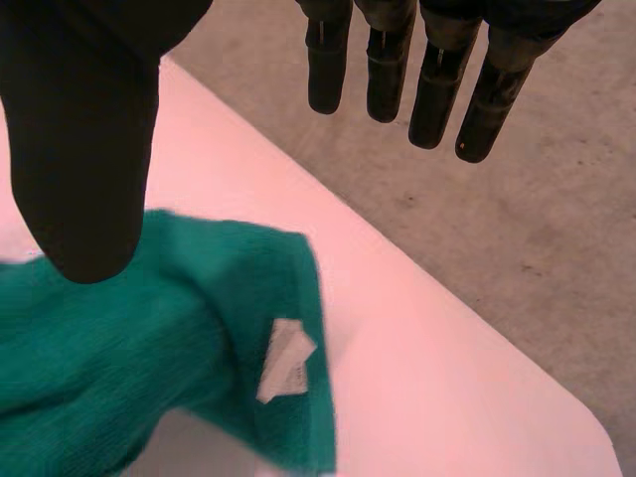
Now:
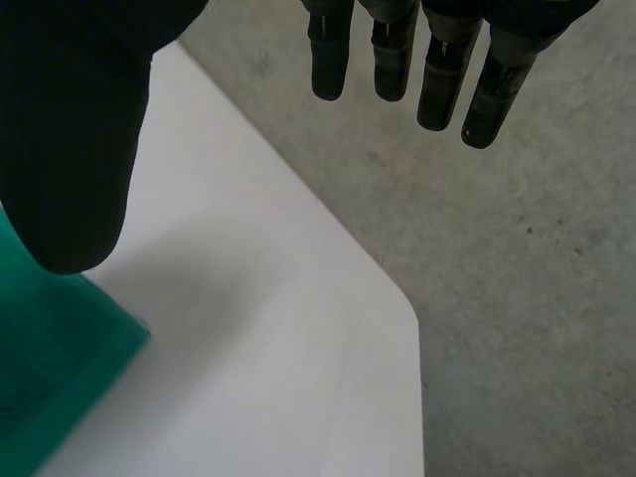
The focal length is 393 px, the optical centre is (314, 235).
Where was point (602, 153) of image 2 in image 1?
out of view
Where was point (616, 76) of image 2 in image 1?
out of view
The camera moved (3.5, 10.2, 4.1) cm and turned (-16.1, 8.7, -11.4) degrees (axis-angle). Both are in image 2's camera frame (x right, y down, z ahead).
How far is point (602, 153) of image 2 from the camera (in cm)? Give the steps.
Same point in image 1: out of view, so can't triangulate
Depth by eye ≈ 52.0 cm
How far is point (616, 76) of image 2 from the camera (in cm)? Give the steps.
Same point in image 1: out of view, so can't triangulate
Depth by eye ≈ 48.1 cm
